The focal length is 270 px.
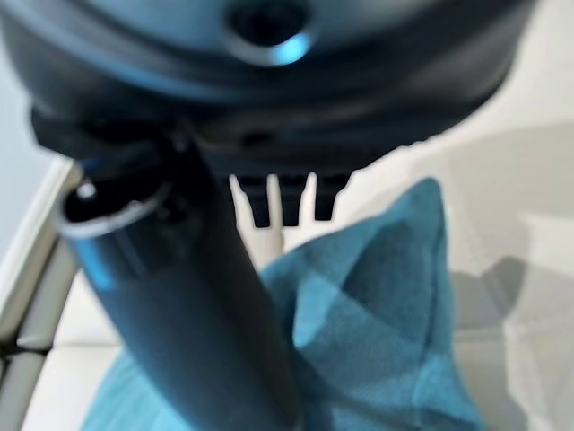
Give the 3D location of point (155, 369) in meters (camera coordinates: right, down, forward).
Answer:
(-0.030, 0.033, 0.062)

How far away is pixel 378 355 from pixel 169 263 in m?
0.10

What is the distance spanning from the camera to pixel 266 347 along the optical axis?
73 mm

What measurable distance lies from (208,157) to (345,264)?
0.259 ft

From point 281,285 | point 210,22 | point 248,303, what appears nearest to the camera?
point 210,22

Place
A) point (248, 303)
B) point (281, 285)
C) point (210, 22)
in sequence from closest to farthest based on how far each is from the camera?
point (210, 22) → point (248, 303) → point (281, 285)

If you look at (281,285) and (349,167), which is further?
(281,285)

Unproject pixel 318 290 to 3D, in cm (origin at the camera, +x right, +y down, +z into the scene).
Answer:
(1.4, 2.7, 11.2)

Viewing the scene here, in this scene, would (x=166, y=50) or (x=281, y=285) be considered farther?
(x=281, y=285)

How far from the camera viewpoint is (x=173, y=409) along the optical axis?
0.07 meters

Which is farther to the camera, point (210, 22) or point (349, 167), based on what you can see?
point (349, 167)

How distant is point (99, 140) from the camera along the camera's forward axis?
0.160 ft

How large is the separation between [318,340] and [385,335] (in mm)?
32

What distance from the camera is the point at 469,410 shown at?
12.5 cm

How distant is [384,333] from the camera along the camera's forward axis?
0.11 metres

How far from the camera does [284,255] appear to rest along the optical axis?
120mm

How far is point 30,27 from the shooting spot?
0.126ft

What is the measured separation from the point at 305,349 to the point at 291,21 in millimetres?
98

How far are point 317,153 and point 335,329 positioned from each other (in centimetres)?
7.3

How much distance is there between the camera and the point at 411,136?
0.06 metres

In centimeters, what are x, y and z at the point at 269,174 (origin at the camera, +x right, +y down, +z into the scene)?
(-0.5, -1.4, 7.4)

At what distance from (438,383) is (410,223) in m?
0.07

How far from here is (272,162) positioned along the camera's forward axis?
2.67 inches
